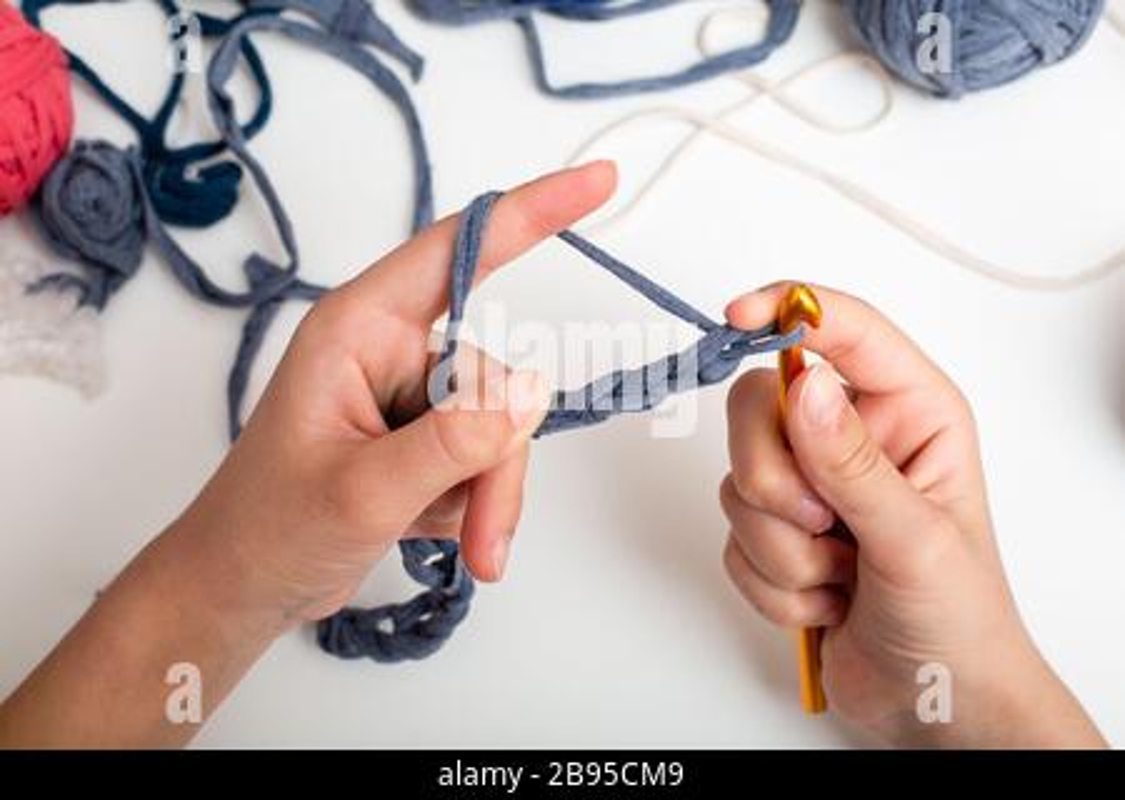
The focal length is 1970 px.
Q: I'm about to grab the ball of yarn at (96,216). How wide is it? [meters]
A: Just about 0.039 m.
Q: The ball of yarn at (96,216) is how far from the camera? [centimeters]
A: Roughly 73.9 cm from the viewpoint.
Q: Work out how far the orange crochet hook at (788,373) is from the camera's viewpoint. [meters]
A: 0.612 m or so.
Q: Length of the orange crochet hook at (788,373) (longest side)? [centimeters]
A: 13.0 cm or so.
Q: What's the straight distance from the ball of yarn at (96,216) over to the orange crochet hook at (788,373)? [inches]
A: Straight line: 11.1 in.
